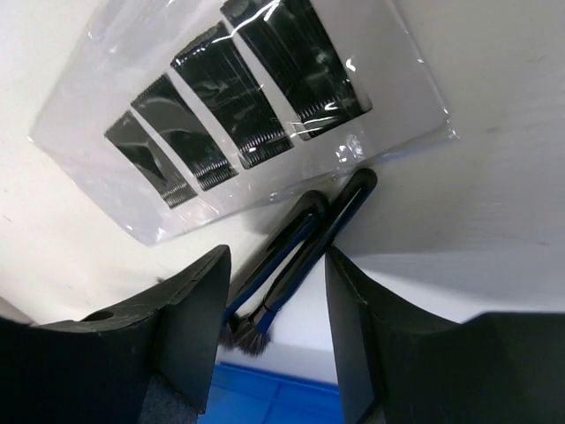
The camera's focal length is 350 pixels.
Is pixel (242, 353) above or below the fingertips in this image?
below
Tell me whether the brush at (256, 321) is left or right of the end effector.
left
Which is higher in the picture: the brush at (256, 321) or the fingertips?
the fingertips
